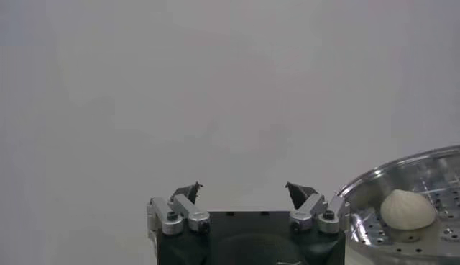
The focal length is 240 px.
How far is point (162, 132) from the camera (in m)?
0.547
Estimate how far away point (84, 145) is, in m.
0.532
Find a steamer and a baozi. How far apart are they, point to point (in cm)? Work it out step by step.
Steamer: pixel (402, 165), depth ≈ 44.4 cm
Baozi: pixel (407, 208), depth ≈ 38.2 cm
Offset in the image plane ≈ 7.3 cm
Depth offset = 44.4 − 38.2 = 6.2 cm
Total distance = √(offset in the image plane² + depth offset²) = √(7.3² + 6.2²) = 9.6 cm
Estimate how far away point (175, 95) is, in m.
0.549
